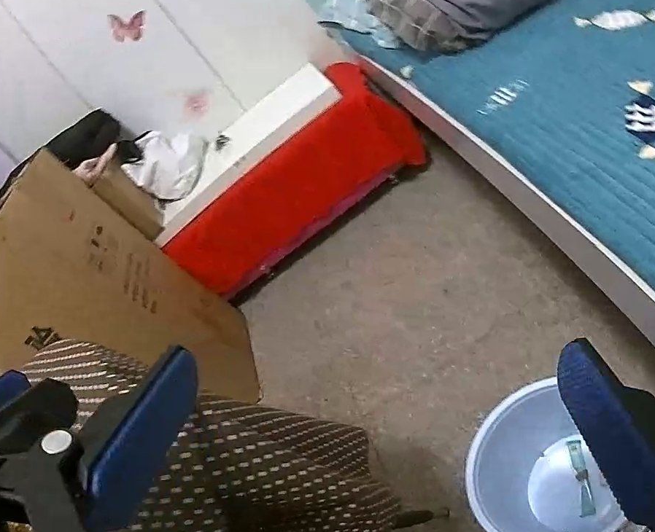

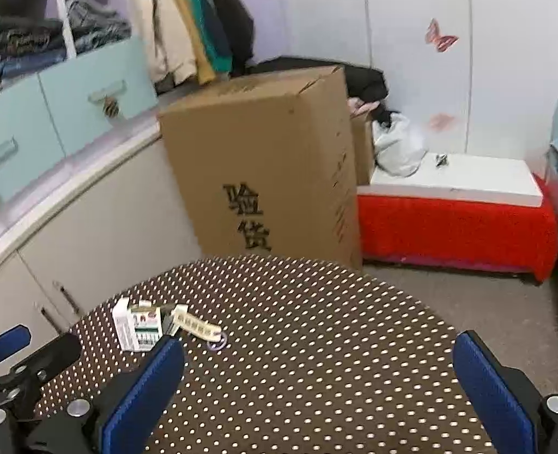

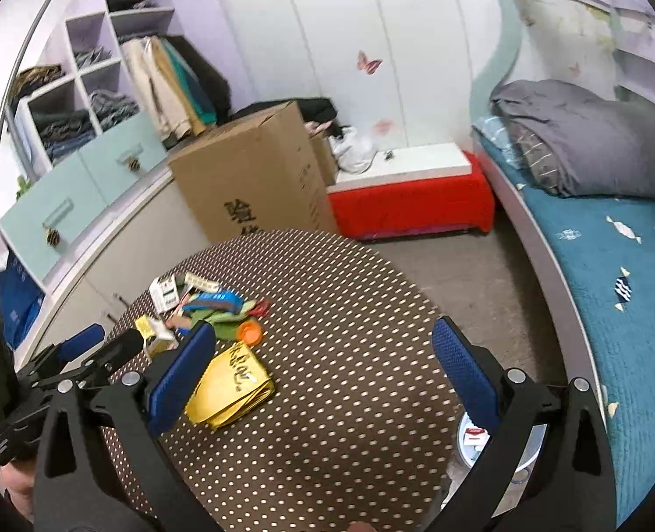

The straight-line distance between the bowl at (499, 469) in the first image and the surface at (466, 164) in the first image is thirty-six inches.
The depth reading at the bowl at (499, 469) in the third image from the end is twenty-three inches.
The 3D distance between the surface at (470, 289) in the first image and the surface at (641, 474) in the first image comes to thirty-nine inches.
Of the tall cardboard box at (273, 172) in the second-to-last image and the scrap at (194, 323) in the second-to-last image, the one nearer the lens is the scrap.
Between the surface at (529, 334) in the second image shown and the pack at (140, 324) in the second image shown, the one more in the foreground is the pack at (140, 324) in the second image shown.
